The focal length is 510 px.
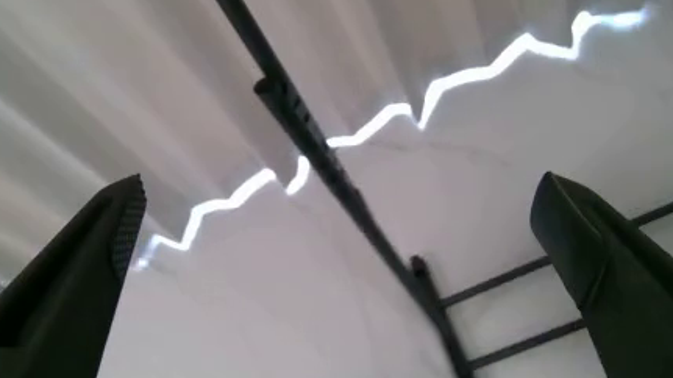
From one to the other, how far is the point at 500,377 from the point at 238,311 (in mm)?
629

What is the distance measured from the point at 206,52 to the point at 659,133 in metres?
0.98

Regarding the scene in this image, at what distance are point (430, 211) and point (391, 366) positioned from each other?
371mm

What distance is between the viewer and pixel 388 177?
1.32 meters

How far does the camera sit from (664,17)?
50.29 inches

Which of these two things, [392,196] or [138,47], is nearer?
[138,47]

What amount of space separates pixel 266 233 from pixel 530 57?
2.734 ft

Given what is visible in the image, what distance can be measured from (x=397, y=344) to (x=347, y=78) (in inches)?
26.09

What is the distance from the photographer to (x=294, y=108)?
49.5cm

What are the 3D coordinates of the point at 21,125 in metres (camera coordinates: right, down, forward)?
(-0.713, -0.144, 1.095)

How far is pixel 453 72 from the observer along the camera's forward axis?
137.6 centimetres

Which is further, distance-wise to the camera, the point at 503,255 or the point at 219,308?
the point at 219,308

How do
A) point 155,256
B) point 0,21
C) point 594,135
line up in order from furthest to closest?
point 155,256 > point 594,135 > point 0,21

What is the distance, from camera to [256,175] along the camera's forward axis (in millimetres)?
1429

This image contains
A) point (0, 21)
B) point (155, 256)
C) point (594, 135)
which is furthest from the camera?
point (155, 256)

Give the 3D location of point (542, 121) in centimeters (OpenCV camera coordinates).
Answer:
(48.4, -15.9, 123.7)

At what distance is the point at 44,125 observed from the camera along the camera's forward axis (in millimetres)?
1117

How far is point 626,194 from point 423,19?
59.2 centimetres

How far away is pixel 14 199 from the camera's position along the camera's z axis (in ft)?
4.02

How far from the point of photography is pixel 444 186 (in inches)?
48.57

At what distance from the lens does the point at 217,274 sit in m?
1.35

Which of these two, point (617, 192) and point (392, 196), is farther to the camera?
point (392, 196)

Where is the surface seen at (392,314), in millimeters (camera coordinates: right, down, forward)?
(119, 269, 1088)
